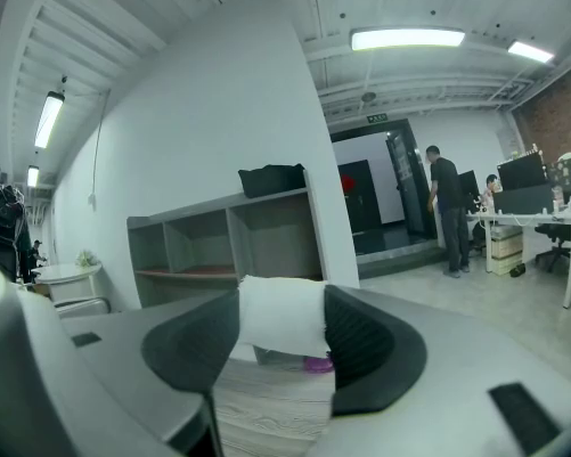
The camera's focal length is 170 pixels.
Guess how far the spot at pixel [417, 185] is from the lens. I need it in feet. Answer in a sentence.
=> The z-distance from the camera to the spot at pixel [417, 185] is 8.8 feet.
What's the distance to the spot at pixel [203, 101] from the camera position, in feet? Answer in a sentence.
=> Seen from the camera, the spot at pixel [203, 101] lies at a depth of 2.1 feet.
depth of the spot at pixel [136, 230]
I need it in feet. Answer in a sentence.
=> The spot at pixel [136, 230] sits 2.3 feet from the camera.
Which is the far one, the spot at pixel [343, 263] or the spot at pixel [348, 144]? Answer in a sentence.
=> From the camera's viewpoint, the farther of the spot at pixel [343, 263] and the spot at pixel [348, 144] is the spot at pixel [348, 144].
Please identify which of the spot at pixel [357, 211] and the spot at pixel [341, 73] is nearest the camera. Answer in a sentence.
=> Of the spot at pixel [357, 211] and the spot at pixel [341, 73], the lower depth value goes to the spot at pixel [341, 73].
